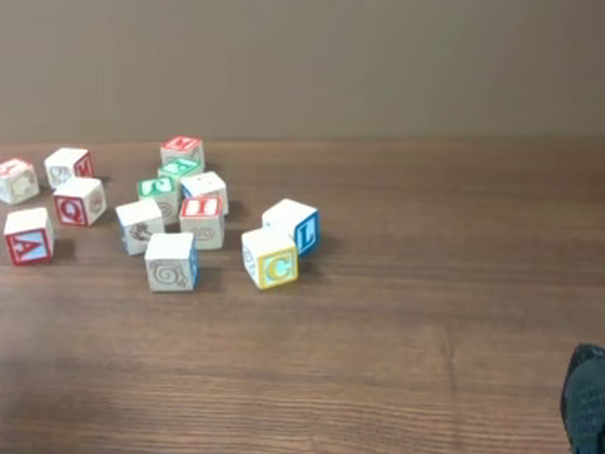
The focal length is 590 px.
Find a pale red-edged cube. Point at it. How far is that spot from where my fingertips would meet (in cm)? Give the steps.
Where the fingertips would meet: pixel (277, 372), depth: about 9.5 cm
Pale red-edged cube: pixel (31, 237), depth: about 44.2 cm
Forward = object depth - fingertip depth = 44.2 - 9.5 = 34.7 cm
Right of the fingertips: about -18.5 cm
Down from the fingertips: about 2.7 cm
Total distance = sqrt(forward^2 + right^2 + down^2) = sqrt(34.7^2 + (-18.5)^2 + 2.7^2) = 39.4 cm
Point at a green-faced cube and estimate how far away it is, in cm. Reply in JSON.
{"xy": [157, 190], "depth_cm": 48.4}
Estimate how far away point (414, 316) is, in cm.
37.6
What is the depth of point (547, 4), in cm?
56.0
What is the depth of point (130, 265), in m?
0.440
